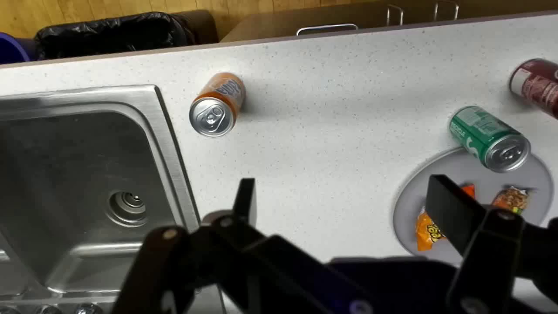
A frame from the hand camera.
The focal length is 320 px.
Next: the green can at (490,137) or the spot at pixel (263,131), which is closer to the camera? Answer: green can at (490,137)
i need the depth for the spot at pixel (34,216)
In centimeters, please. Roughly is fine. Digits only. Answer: 66
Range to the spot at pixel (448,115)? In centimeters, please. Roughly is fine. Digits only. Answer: 48
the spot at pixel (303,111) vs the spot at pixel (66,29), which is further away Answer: spot at pixel (66,29)
